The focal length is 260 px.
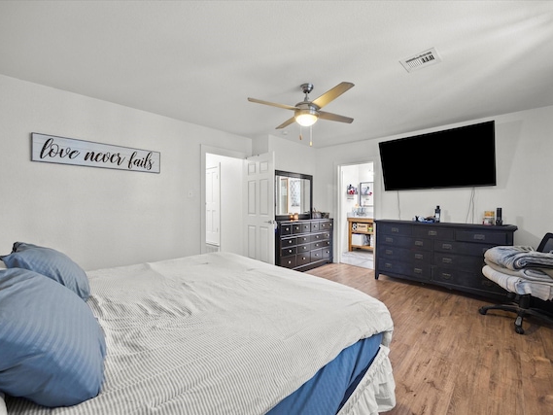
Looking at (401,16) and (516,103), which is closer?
(401,16)

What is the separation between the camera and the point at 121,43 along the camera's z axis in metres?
2.02

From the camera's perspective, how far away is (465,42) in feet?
6.29

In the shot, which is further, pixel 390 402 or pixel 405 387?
pixel 405 387

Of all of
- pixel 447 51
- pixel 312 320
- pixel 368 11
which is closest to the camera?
pixel 312 320

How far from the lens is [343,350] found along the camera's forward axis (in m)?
1.24

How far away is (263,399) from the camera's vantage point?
90 centimetres

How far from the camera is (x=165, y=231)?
370cm

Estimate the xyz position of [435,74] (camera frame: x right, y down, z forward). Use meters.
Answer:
(1.50, -1.25, 2.39)

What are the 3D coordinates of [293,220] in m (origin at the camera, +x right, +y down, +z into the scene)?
(0.32, 0.24, 4.93)

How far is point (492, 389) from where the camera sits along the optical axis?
171 cm

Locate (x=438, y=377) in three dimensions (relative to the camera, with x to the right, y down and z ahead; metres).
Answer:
(1.16, 1.22, 1.83)

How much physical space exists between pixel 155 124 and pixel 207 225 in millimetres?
2857

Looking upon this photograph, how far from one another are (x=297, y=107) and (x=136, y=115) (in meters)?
2.22

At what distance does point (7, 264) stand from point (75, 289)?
0.32m

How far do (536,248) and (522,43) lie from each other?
260 cm

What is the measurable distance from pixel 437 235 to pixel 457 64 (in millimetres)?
2256

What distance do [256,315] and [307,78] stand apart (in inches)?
85.1

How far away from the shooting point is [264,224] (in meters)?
4.23

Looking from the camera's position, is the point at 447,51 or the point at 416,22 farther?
the point at 447,51

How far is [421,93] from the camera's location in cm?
282

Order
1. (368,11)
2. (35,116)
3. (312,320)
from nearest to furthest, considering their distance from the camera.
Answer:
(312,320), (368,11), (35,116)

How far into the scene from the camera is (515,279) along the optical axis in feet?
8.20
